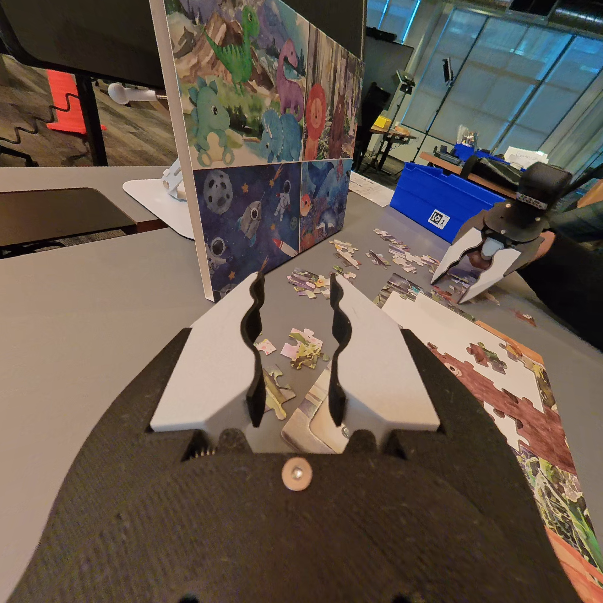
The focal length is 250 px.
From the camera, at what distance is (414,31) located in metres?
4.76

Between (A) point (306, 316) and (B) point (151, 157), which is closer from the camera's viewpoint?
(A) point (306, 316)

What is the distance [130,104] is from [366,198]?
4.12 meters

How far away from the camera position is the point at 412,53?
4.47m

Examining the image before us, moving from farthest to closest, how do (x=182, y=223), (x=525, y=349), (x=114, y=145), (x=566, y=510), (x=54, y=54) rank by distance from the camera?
(x=114, y=145), (x=525, y=349), (x=182, y=223), (x=566, y=510), (x=54, y=54)

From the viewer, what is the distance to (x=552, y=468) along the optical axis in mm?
209

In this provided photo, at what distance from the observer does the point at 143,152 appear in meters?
2.22

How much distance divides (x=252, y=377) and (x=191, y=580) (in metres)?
0.04

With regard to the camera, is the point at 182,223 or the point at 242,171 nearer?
the point at 242,171

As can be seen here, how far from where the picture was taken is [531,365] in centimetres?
31.1

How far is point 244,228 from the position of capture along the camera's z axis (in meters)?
0.24

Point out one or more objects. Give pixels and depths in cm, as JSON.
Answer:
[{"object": "tray", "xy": [457, 333], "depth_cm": 31.7}, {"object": "puzzle box", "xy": [261, 130], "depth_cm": 21.9}, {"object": "blue bin", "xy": [434, 199], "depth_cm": 57.5}]

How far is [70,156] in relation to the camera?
180.5 cm

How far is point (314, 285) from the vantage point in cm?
30.4

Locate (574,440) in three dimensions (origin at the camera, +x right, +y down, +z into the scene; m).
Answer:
(0.260, 0.132, 0.241)

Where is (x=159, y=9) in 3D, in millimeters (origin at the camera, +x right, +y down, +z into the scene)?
(-75, -155, 134)

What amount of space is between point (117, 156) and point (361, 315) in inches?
105.21

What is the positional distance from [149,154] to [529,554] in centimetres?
290.5
